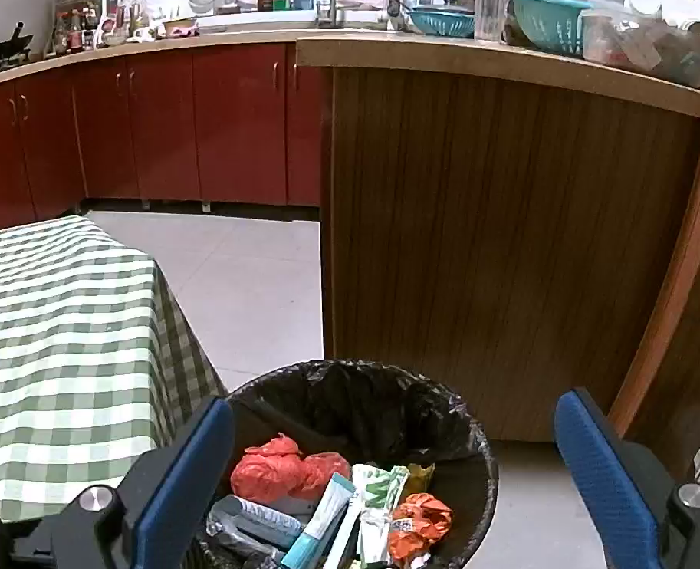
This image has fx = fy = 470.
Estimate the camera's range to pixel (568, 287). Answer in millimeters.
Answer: Roughly 674 mm.
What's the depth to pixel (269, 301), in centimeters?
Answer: Roughly 146.4 cm.
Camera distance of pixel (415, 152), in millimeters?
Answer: Roughly 613 mm.
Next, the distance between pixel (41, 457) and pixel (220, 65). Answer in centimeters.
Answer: Roughly 170.3 cm.
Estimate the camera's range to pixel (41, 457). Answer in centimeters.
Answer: Roughly 22.4 cm.
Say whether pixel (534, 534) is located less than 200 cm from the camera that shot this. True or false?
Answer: True.
